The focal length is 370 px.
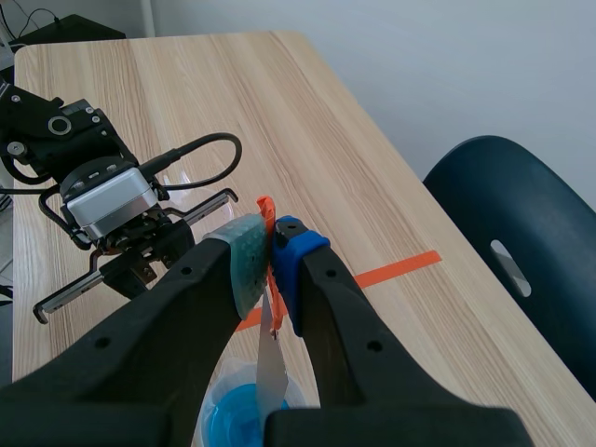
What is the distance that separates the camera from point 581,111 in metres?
0.898

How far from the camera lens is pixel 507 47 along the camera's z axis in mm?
876

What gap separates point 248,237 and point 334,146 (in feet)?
1.858

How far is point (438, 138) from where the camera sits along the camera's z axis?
43.99 inches

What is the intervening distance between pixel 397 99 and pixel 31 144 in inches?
39.62

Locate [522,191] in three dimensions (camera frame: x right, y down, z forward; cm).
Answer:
(36.1, -5.0, 59.5)

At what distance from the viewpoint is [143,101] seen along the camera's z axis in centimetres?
65.2

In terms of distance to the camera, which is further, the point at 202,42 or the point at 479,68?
the point at 479,68

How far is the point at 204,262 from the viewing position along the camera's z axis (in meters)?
0.092

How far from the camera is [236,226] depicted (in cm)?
11.2

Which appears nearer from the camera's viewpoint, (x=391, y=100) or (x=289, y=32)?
(x=289, y=32)

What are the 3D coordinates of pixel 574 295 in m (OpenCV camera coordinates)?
(0.402, 0.110, 0.534)

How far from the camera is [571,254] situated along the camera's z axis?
1.798 feet

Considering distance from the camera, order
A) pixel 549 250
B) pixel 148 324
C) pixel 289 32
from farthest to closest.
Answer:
pixel 289 32 > pixel 549 250 > pixel 148 324

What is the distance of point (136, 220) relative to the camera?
25.8cm

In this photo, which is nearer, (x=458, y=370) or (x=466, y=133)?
(x=458, y=370)

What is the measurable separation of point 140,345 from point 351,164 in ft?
1.939

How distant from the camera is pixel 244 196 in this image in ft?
1.823

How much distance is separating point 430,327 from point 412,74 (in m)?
0.801

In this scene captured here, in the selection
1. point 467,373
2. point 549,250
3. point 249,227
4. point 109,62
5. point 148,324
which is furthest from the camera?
point 109,62

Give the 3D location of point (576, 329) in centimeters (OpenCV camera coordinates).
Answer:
(39.9, 15.7, 52.5)

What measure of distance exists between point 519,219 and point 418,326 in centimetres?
28.5
